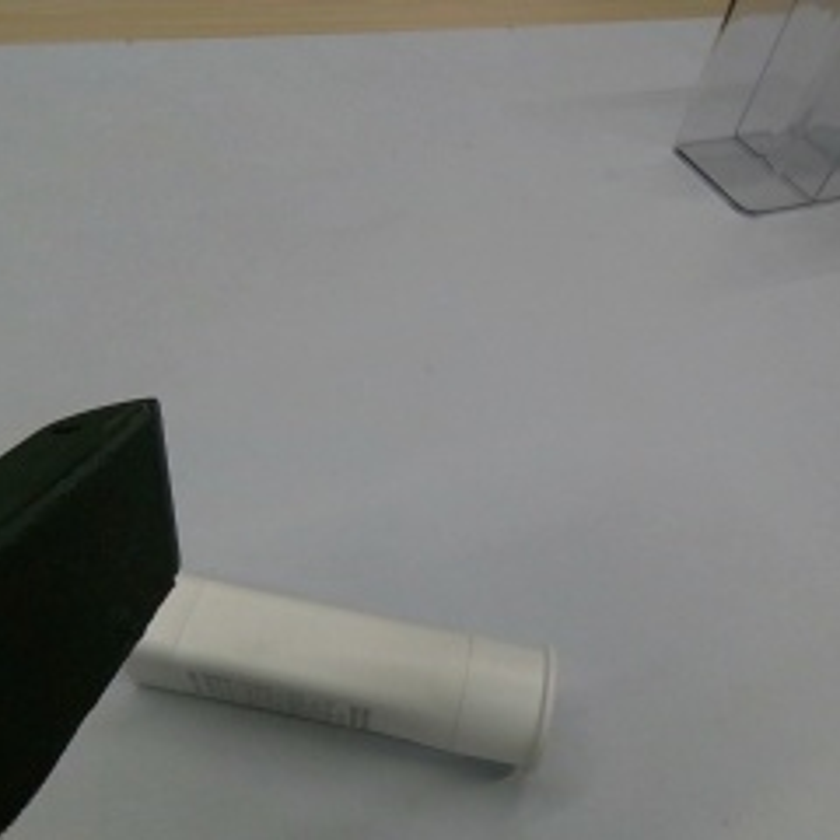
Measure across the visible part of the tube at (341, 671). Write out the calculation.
True size ≈ 2.3 cm
Endpoints: (330, 722), (355, 613)
Size in pixels = √((355 - 330)² + (722 - 613)²) = 112 px
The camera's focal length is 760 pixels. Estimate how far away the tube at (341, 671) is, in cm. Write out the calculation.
Depth = focal length × true size / size in pixels = 760 × 2.3 / 112 = 15.6 cm
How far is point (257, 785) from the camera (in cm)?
15.7
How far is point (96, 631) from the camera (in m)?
0.07
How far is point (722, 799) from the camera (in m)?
0.17
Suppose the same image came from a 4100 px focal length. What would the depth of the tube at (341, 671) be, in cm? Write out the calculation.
Depth = focal length × true size / size in pixels = 4100 × 2.3 / 112 = 84.2 cm
